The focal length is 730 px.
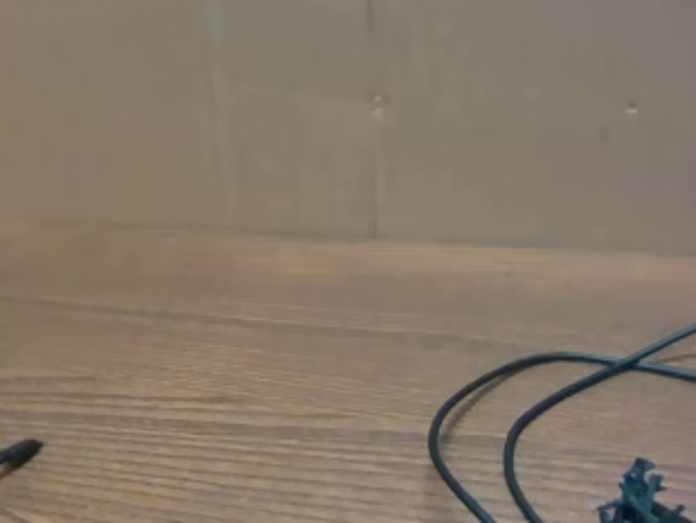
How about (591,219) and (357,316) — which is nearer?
(357,316)

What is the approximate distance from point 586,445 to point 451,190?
0.282m

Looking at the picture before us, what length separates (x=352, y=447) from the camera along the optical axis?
0.404 meters

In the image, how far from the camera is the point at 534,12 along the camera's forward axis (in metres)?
0.563

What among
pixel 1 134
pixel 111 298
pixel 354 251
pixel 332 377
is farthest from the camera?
pixel 1 134

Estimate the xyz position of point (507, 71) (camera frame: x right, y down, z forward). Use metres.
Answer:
(0.121, -0.147, 0.585)

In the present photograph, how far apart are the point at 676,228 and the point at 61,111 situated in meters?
0.560

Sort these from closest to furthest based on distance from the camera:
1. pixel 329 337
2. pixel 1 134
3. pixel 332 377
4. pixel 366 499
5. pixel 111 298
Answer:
pixel 366 499 < pixel 332 377 < pixel 329 337 < pixel 111 298 < pixel 1 134

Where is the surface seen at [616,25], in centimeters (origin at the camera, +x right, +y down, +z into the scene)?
(19.0, -16.9, 55.4)

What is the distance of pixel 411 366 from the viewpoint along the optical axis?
47.6 centimetres

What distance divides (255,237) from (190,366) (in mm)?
219

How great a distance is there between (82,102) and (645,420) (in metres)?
0.556

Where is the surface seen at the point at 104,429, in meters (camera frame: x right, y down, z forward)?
(-0.146, 0.101, 0.423)

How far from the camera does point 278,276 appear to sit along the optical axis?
60.3cm

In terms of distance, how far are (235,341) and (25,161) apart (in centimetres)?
37.9

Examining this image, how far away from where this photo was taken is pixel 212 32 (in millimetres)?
632

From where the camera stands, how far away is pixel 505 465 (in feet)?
1.272

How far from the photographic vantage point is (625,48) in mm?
558

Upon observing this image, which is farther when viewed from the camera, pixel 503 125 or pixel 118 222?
pixel 118 222

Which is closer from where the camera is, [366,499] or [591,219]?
[366,499]

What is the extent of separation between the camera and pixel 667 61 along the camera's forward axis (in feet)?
1.821

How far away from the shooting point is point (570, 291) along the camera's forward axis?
55.7 cm

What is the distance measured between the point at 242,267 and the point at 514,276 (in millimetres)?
222
